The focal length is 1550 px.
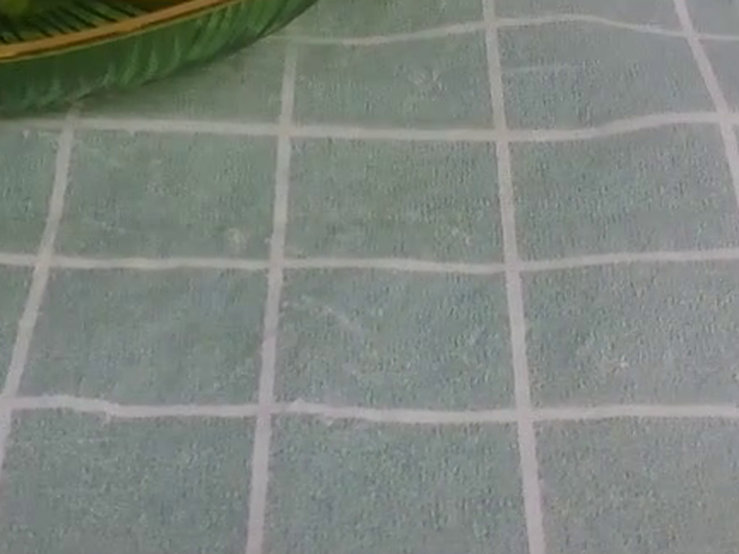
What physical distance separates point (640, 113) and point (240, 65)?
92 mm

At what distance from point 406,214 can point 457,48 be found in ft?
0.198

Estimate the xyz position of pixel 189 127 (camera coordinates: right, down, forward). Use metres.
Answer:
(-0.040, -0.033, 0.341)

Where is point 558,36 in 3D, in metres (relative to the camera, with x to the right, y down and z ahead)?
(0.044, -0.057, 0.368)

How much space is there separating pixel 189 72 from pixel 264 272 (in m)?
0.068

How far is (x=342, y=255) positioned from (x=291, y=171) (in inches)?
1.12

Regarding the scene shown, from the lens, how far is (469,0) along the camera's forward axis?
14.92 inches

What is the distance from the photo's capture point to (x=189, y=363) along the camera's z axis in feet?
0.955

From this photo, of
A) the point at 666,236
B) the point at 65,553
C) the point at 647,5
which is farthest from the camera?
the point at 647,5

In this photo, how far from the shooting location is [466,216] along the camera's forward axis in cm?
32.2

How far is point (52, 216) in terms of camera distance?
0.321 m

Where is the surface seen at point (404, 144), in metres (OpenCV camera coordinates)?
(0.008, -0.029, 0.338)

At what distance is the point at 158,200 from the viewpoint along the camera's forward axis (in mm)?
325

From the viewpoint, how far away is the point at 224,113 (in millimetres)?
346

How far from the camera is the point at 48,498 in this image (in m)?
0.268

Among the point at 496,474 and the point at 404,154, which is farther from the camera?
the point at 404,154

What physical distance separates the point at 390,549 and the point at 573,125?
0.398 ft

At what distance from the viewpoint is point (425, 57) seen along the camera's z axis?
0.362m

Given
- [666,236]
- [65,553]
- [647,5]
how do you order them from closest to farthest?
[65,553] → [666,236] → [647,5]

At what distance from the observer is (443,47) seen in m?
0.365

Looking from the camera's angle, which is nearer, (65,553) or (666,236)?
(65,553)

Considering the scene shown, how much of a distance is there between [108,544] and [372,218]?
95 millimetres
